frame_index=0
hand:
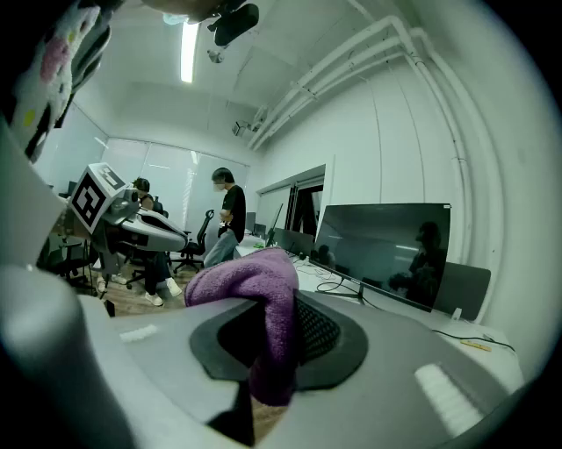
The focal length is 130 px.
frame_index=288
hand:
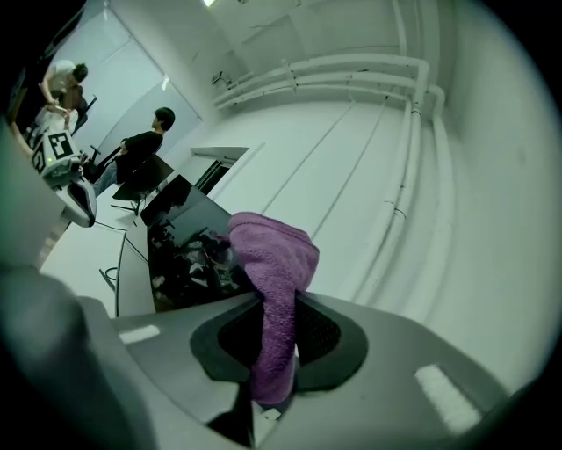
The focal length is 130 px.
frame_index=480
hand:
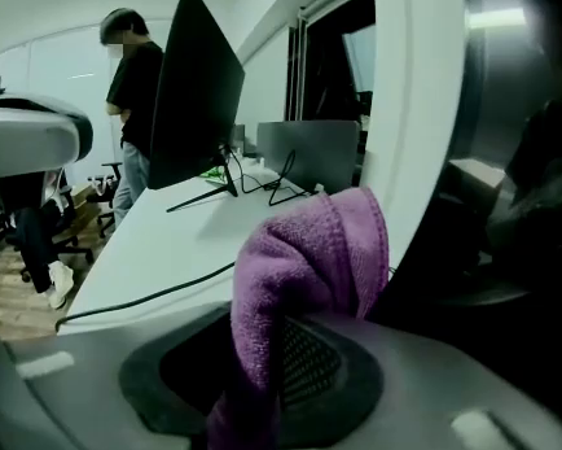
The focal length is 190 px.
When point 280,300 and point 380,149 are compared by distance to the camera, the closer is point 280,300.
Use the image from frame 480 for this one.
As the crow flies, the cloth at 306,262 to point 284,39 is 63.3 inches.
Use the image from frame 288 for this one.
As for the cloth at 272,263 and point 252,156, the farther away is point 252,156.
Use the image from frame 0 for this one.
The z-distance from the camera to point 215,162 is 109.2 inches.
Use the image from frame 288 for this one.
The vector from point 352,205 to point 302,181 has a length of 11.8 inches.
